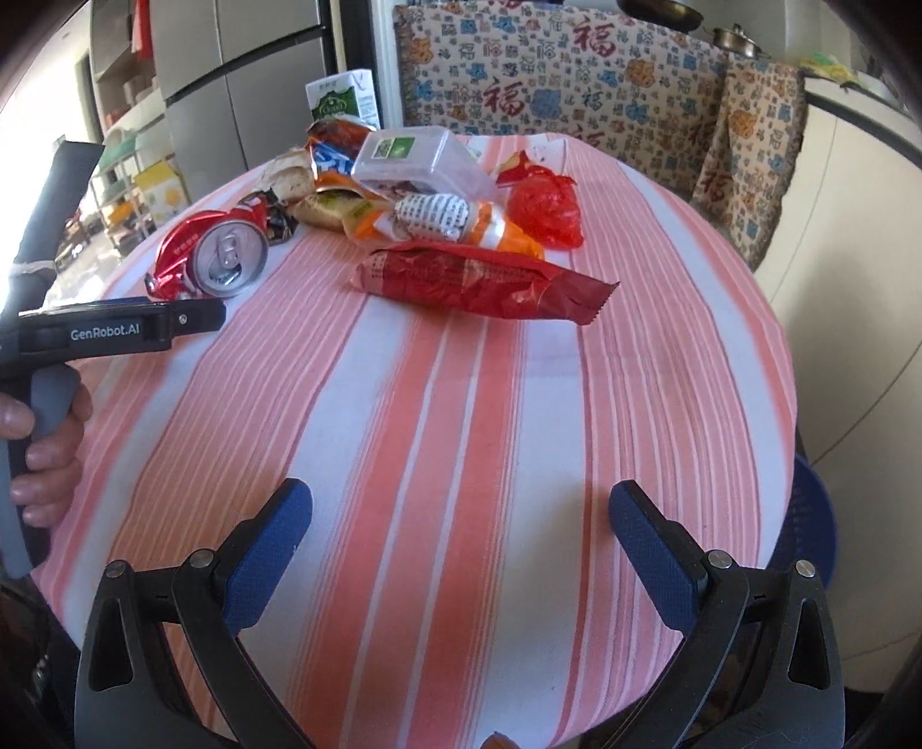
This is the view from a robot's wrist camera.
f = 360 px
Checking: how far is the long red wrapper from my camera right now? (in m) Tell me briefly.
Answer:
Roughly 0.153 m from the viewpoint.
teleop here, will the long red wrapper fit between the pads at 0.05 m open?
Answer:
Yes
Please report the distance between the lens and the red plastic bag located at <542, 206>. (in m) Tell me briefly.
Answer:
Looks like 0.203 m.
